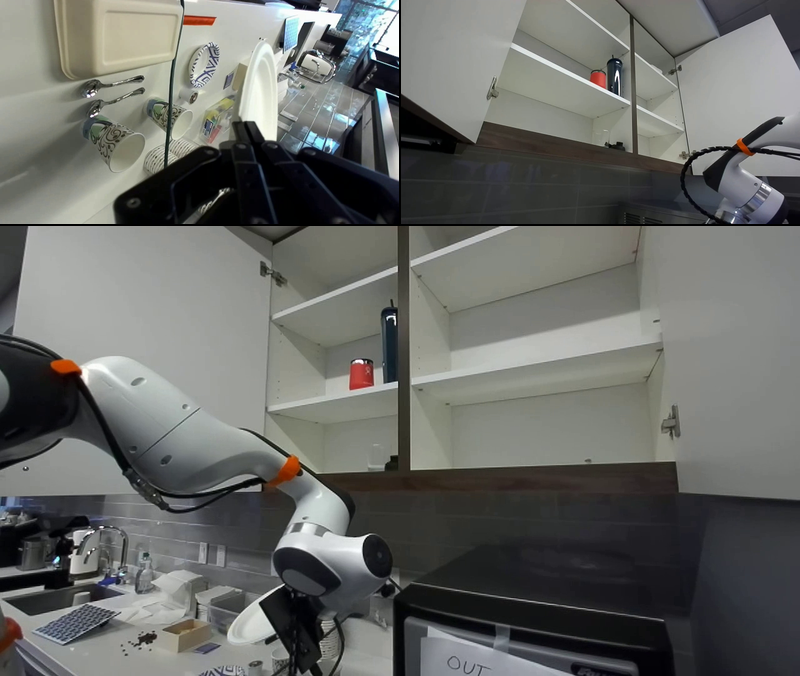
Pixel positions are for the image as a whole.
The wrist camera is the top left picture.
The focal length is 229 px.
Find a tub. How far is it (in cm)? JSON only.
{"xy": [118, 34], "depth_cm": 34.3}
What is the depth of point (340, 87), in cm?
240.0
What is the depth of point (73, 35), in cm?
31.1
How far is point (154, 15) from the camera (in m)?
0.388
